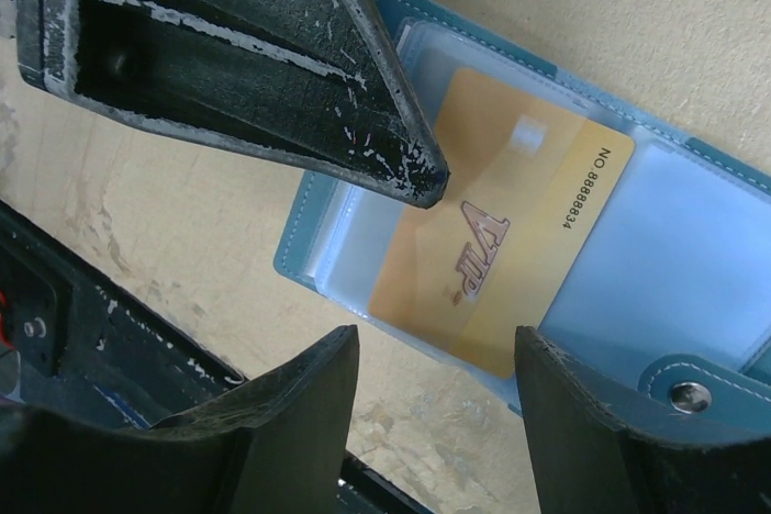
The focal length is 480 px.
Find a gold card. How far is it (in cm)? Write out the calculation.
Pixel: (481, 255)
Opposite edges: (441, 349), (547, 102)
Size in pixels = √((547 - 441)² + (349 - 102)²) = 269 px
Physical size ≈ 8.4 cm
Distance from the camera = focal length × physical size / size in pixels = 480 × 8.4 / 269 = 15.0 cm
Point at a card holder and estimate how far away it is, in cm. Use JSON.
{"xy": [727, 275], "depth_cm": 12.7}
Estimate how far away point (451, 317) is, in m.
0.16
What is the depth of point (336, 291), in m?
0.17
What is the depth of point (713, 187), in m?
0.12
